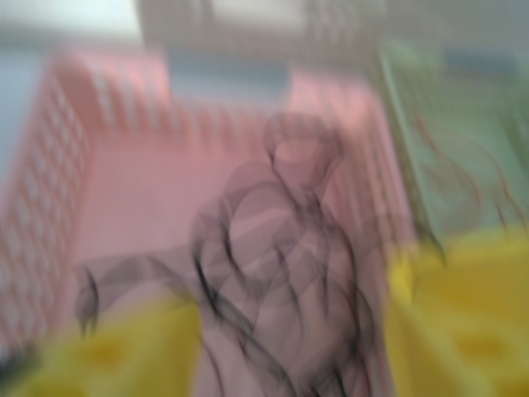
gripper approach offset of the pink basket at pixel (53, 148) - 0.11 meters
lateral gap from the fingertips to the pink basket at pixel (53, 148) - Left by 0.13 meters
